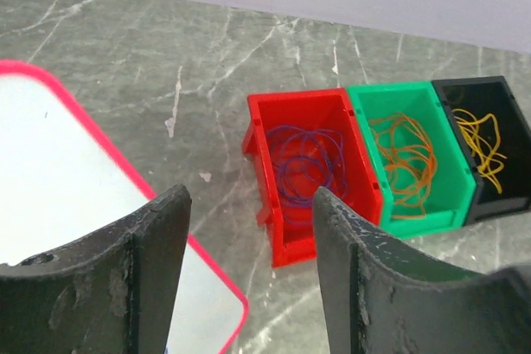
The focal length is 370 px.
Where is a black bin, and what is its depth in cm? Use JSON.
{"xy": [481, 94], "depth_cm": 51.6}
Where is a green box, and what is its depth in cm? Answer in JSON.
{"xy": [380, 100], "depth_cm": 46.7}
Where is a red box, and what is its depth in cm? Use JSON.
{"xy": [316, 109], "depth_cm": 45.1}
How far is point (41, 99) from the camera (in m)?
0.177
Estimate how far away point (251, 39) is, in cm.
54.0
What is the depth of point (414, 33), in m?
0.615
